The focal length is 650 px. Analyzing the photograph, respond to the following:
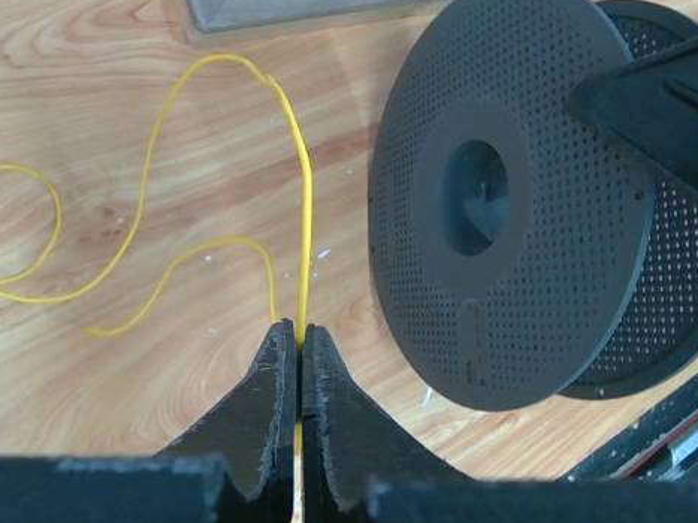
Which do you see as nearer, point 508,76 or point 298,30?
point 508,76

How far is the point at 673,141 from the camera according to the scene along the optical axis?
7.98 inches

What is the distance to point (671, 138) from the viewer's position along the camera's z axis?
8.00 inches

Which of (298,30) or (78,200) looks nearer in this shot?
(78,200)

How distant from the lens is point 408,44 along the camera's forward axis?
42.3cm

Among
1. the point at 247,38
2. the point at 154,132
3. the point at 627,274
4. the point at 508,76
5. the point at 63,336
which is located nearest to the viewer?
the point at 627,274

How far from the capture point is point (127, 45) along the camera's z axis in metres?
0.342

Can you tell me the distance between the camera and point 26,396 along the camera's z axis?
309 mm

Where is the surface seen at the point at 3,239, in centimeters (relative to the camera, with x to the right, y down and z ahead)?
(-17.1, -1.1, 30.9)

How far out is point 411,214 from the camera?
32.4 centimetres

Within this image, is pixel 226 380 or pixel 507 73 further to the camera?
pixel 226 380

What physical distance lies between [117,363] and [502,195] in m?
0.210

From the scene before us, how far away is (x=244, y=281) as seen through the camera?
14.31 inches

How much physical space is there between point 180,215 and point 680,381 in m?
0.405

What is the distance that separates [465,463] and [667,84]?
0.287 m

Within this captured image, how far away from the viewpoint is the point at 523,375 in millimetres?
271

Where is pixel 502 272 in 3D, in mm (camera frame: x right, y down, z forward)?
(64, 5, 278)

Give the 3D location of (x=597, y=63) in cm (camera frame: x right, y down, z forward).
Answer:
(8.9, -7.2, 23.9)

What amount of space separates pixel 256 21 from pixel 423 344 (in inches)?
7.66

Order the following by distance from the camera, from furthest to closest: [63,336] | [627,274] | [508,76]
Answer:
[63,336] > [508,76] > [627,274]

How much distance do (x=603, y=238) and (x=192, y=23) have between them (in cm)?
23.5

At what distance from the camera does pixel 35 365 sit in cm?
31.2

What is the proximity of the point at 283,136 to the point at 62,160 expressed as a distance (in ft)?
0.408
